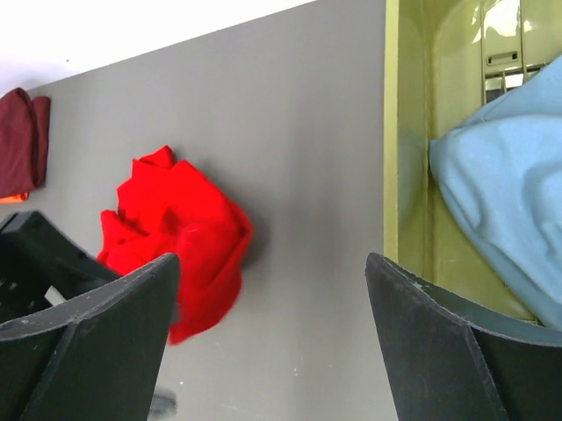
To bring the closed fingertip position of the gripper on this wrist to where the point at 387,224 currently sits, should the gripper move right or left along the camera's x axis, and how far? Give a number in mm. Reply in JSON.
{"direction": "right", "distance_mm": 66}

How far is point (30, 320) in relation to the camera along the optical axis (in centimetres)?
7.7

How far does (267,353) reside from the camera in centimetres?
40.3

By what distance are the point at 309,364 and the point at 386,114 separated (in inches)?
11.22

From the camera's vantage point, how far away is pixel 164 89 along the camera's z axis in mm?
549

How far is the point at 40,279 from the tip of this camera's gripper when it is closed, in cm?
16.1

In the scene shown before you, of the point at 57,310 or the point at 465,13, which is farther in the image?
the point at 465,13

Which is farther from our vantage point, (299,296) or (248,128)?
(248,128)

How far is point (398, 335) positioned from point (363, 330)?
266 millimetres

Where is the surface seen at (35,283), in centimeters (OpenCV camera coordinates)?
(-15.1, 4.3, 21.0)

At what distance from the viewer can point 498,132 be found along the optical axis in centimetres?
25.6

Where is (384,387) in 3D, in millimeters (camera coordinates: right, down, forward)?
(104, 174, 342)

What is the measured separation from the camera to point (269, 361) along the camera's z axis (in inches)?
15.78

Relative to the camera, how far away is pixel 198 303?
342 millimetres

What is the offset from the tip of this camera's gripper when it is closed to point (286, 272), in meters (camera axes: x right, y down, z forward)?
(0.011, 0.050, 0.259)

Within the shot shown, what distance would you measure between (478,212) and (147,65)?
550 millimetres

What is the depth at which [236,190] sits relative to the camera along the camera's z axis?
0.457 meters

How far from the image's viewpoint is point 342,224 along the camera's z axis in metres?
0.386

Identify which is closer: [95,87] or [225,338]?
[225,338]

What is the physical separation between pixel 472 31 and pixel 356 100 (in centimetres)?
13.0

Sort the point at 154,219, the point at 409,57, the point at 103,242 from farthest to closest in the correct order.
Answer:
1. the point at 103,242
2. the point at 154,219
3. the point at 409,57

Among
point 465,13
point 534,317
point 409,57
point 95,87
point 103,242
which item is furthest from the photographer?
point 95,87

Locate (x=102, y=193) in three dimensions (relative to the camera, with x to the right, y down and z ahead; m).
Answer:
(-0.304, -0.034, 0.581)

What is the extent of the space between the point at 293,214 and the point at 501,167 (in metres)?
0.222

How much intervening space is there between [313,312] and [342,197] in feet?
0.437

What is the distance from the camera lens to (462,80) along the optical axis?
333 millimetres

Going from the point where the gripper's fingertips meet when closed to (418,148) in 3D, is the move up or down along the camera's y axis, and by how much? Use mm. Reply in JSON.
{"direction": "up", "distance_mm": 72}
